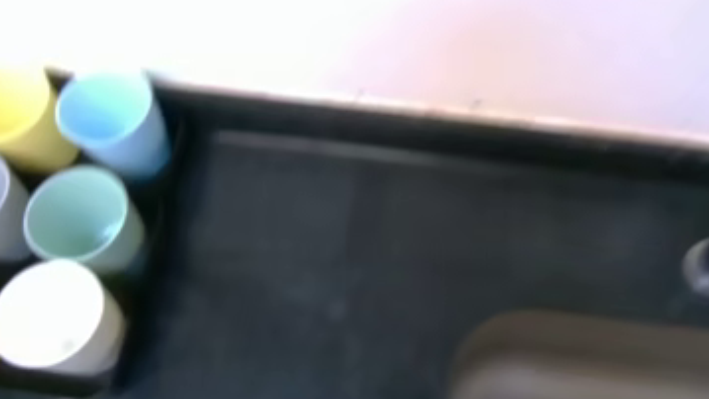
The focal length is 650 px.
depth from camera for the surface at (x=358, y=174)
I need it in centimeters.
60 centimeters
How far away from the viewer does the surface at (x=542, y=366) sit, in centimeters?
52 centimeters
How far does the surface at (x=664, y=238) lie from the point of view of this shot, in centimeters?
55 centimeters
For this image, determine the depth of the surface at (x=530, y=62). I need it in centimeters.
49 centimeters
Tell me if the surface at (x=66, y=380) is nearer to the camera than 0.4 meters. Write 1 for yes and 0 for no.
0
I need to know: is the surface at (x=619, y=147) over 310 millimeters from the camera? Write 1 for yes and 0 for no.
1
